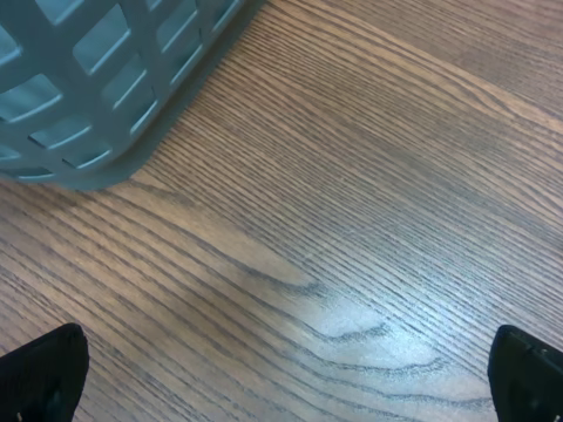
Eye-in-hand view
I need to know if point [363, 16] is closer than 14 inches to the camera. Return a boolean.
True
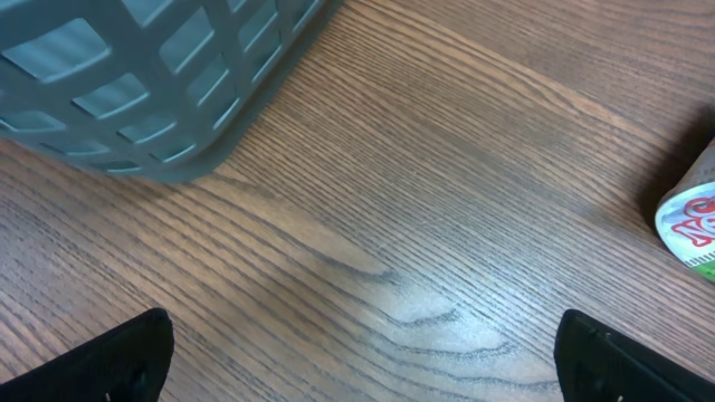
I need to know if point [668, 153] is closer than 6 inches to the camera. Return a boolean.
False
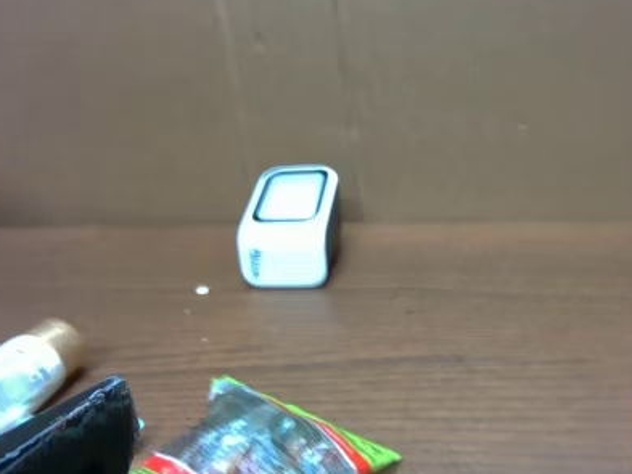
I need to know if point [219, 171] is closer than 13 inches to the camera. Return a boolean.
False
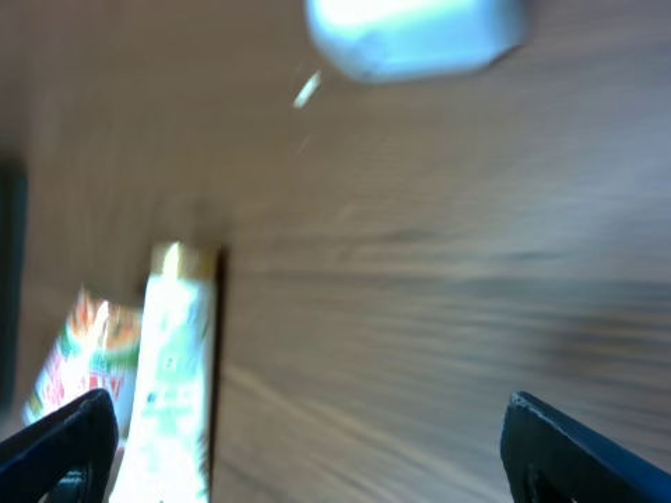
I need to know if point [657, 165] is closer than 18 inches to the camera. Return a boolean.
True
